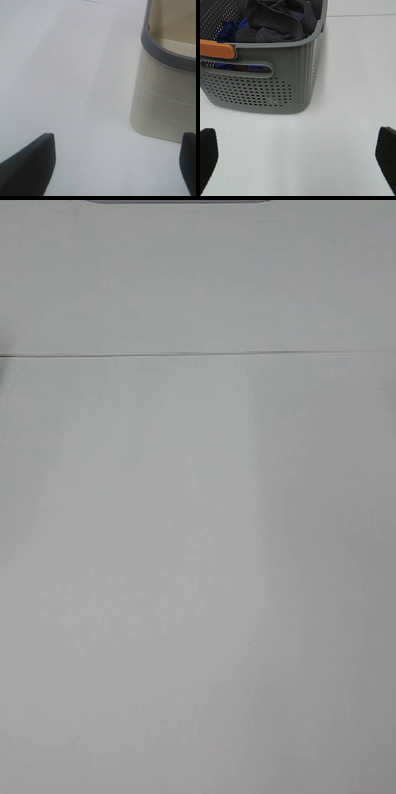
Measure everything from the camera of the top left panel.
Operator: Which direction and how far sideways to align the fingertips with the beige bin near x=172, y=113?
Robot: right by 8.7 cm
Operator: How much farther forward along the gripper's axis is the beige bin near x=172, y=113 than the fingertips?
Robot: about 18.4 cm
